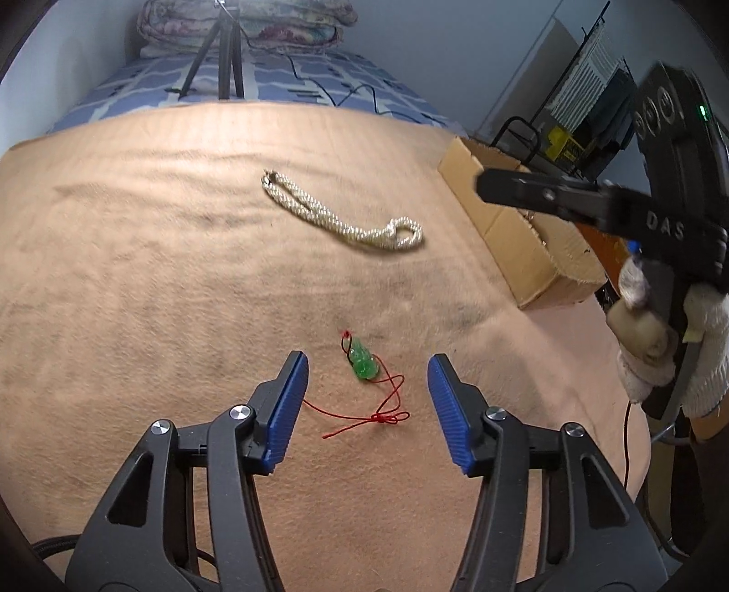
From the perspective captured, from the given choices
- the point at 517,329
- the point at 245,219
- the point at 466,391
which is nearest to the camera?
the point at 466,391

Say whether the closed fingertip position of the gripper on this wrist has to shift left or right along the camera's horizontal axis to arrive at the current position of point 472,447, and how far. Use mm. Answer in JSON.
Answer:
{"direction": "right", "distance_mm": 28}

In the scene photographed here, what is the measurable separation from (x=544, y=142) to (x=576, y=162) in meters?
0.53

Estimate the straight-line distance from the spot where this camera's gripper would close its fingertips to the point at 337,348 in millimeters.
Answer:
49

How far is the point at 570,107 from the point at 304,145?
2.09 meters

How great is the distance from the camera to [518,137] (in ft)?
5.00

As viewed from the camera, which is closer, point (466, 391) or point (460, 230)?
point (466, 391)

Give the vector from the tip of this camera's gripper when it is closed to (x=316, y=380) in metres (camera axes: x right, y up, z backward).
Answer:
(-0.029, -0.020, -0.029)

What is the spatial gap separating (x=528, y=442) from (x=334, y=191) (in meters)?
0.26

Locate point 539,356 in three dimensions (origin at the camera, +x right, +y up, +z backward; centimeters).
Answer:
(17.5, -6.9, -23.8)

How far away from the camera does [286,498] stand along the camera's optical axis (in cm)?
11.3

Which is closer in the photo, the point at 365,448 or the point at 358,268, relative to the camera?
the point at 365,448

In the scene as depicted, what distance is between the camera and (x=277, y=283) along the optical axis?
18.7 cm

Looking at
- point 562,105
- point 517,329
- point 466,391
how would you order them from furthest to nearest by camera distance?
point 562,105, point 517,329, point 466,391

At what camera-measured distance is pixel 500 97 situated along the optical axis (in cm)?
157.0

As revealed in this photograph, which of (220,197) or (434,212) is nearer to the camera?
(220,197)

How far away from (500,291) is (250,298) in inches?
9.28

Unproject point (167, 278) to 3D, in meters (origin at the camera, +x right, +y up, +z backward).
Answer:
(-0.135, 0.006, -0.157)

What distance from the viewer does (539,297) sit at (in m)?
0.24

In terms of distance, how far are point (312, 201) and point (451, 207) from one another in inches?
7.20

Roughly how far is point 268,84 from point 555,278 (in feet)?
2.02

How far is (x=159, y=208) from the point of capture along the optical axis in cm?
18.2

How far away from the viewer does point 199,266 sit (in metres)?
0.17

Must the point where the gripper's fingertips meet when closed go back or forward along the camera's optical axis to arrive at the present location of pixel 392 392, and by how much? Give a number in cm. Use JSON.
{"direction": "forward", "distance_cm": 4.0}

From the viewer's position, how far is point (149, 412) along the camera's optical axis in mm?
109

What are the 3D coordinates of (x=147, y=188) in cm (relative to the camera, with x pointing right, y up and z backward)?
(-19.9, 9.1, -18.8)

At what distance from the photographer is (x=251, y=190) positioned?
230 mm
